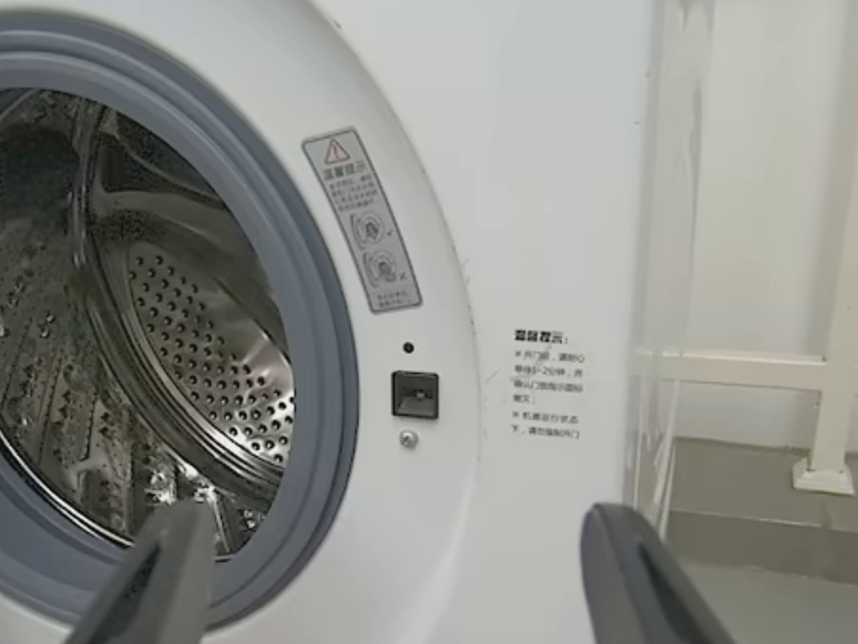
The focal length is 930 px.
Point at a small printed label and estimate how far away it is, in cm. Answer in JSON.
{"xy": [549, 363], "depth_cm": 39.0}
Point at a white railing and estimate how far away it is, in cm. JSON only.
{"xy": [845, 377], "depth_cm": 123.3}
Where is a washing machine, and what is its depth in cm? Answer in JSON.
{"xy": [145, 12], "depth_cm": 41.7}
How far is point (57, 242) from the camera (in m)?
0.854
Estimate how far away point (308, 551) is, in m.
0.497
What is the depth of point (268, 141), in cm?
42.0
